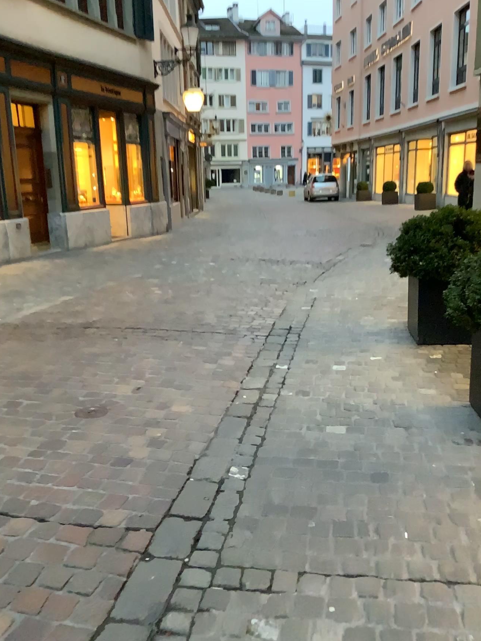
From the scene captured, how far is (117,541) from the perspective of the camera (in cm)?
213

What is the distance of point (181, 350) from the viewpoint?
434 centimetres

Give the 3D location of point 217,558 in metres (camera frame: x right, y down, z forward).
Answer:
(-0.08, 0.82, 2.04)

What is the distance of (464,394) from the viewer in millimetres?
3361

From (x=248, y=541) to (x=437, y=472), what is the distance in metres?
0.92

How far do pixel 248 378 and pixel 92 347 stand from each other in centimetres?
131

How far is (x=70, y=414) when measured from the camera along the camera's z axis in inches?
126

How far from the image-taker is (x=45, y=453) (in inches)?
109

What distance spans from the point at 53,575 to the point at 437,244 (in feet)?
10.7

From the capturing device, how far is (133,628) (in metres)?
1.74

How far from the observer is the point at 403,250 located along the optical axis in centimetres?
449

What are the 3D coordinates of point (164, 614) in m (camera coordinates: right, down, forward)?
(-0.23, 0.88, 1.79)

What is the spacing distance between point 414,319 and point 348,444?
1.94 meters

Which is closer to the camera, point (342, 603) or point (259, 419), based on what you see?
point (342, 603)

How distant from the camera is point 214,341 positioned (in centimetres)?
456

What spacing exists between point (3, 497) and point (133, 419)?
2.86 ft

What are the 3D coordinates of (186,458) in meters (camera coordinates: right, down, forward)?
(-0.25, 0.64, 2.76)

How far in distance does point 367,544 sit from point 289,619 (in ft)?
1.46

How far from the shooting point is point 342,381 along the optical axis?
3.70 meters
